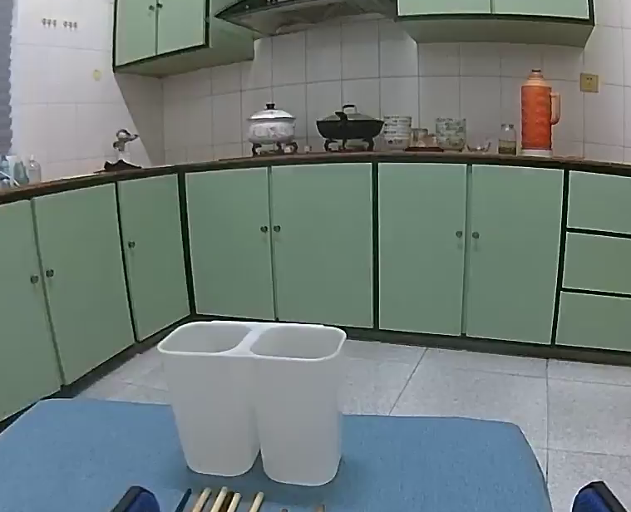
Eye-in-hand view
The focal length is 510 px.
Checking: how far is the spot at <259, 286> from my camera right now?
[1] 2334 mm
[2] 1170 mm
[1]
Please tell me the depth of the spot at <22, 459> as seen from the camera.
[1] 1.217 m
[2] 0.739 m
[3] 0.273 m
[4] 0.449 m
[4]
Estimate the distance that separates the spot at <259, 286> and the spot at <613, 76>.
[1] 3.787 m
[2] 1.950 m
[2]
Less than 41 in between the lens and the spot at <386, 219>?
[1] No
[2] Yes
[1]
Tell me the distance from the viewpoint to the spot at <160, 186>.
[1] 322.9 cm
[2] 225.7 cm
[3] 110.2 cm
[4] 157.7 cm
[2]
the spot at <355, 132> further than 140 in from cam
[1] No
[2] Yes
[1]
